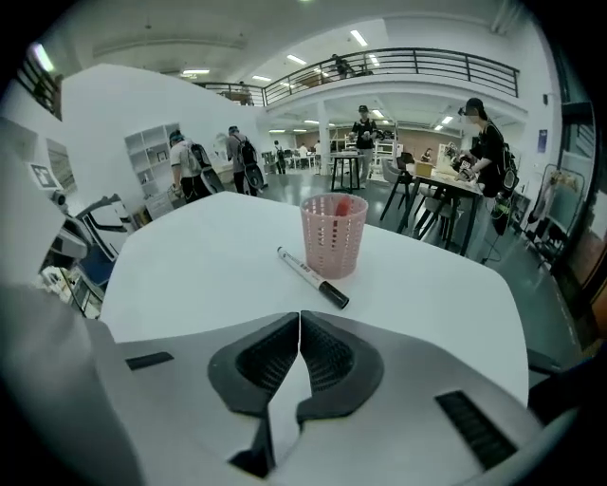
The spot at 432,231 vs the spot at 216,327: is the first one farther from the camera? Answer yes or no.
yes

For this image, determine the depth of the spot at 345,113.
about 410.1 cm

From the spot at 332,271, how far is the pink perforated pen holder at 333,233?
about 6.1 cm

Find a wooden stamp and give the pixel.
I don't see a wooden stamp.

